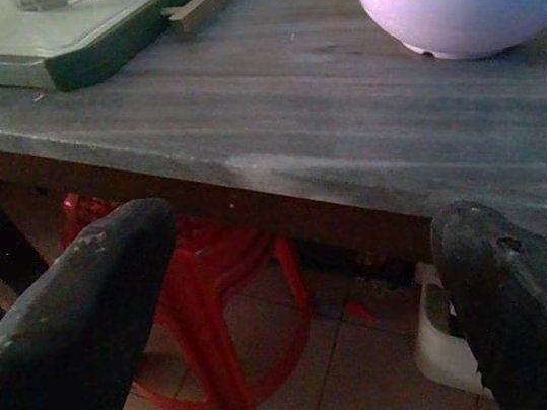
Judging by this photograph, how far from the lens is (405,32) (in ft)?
0.764

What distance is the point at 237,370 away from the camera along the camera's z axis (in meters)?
0.684

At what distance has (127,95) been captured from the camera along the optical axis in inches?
9.98

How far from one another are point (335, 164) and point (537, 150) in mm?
87

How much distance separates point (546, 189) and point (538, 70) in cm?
9.8

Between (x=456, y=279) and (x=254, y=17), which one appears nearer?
(x=456, y=279)

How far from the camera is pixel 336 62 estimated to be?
0.252 m

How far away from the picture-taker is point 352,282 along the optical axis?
0.932 metres

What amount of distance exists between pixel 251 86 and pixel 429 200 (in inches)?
5.00

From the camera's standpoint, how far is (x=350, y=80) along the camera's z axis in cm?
23.3

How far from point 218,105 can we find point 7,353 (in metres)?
0.193

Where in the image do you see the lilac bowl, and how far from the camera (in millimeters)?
[469,1], 199 millimeters

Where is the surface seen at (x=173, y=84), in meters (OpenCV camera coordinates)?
(-0.063, -0.075, 0.257)

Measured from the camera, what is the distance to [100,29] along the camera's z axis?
278 millimetres

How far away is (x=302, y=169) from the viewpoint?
0.185 metres

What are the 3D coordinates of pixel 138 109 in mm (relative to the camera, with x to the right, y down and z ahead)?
(-79, -56, 240)

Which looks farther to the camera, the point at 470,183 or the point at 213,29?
the point at 213,29

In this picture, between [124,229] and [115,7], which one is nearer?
[124,229]
